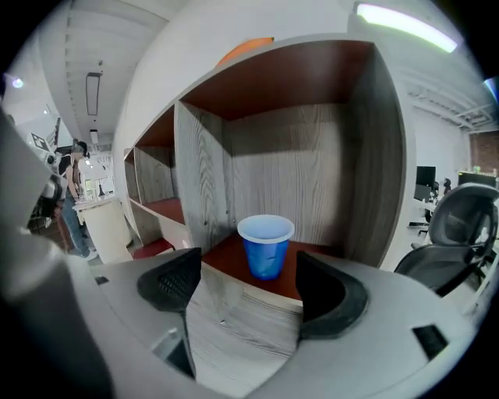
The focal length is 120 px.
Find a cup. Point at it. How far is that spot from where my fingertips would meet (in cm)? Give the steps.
Where the fingertips would meet: pixel (241, 252), depth ≈ 10.7 cm
Cup: pixel (267, 245), depth ≈ 12.2 cm
Forward = object depth - fingertip depth = 12.2 - 10.7 = 1.5 cm
Right of the fingertips ≈ 2.7 cm
Down from the fingertips ≈ -0.1 cm
Straight-line distance = √(forward² + right² + down²) = √(1.5² + 2.7² + (-0.1)²) = 3.1 cm
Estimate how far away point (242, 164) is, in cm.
25.9
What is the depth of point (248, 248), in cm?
14.0
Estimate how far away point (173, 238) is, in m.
0.54
